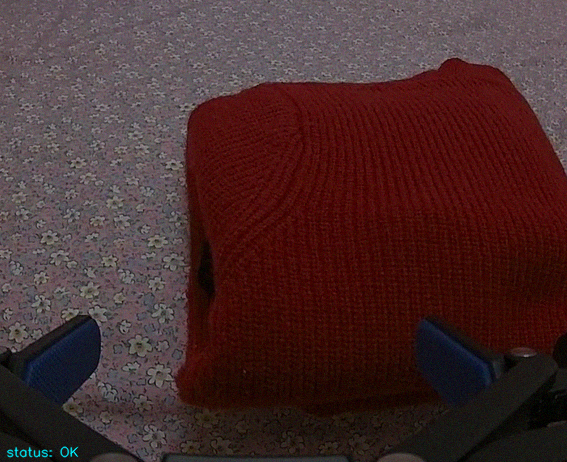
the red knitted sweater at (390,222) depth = 201 mm
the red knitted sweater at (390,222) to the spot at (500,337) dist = 70 mm
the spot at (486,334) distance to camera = 190 mm
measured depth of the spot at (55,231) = 285 mm
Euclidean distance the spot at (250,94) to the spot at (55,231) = 149 mm
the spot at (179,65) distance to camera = 420 mm
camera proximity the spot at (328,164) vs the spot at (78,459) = The spot at (78,459)
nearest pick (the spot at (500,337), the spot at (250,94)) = The spot at (500,337)
